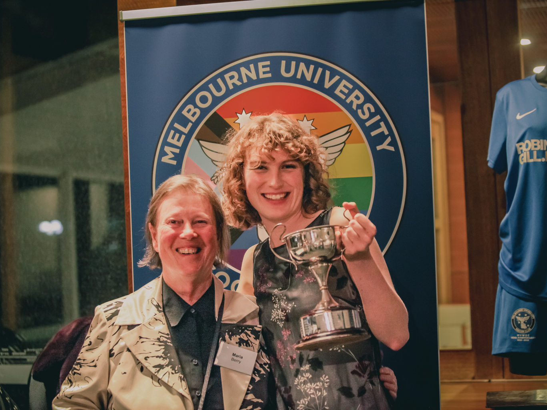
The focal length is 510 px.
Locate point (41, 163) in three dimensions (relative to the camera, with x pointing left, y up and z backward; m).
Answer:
(1.63, 0.29, -3.55)

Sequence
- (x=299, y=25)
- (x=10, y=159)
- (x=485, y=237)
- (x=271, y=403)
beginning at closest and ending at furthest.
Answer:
(x=271, y=403)
(x=299, y=25)
(x=485, y=237)
(x=10, y=159)

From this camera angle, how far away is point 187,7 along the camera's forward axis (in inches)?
92.9

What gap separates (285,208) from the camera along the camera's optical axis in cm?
212

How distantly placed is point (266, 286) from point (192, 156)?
0.69 meters

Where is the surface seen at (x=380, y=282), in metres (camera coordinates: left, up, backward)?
(-0.41, -0.29, -1.95)

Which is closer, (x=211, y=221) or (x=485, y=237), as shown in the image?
(x=211, y=221)

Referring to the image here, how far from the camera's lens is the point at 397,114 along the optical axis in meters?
2.24

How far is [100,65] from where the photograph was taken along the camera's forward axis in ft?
11.6

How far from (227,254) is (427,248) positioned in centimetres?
86

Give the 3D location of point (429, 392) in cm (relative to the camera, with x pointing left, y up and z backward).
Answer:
(-66, -80, -216)

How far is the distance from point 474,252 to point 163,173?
74.5 inches

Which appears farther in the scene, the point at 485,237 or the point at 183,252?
the point at 485,237

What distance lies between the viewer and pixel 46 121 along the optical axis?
3.56 metres

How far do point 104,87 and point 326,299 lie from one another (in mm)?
2502

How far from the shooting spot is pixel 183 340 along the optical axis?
1.89m

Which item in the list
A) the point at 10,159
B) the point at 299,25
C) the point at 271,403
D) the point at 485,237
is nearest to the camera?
the point at 271,403

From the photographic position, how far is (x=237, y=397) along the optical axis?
181cm

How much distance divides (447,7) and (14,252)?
3.28 metres

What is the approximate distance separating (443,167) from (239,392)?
200 centimetres

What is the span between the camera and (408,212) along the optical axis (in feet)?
7.27

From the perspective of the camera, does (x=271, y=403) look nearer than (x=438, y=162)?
Yes

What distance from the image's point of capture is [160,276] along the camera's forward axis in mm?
2123
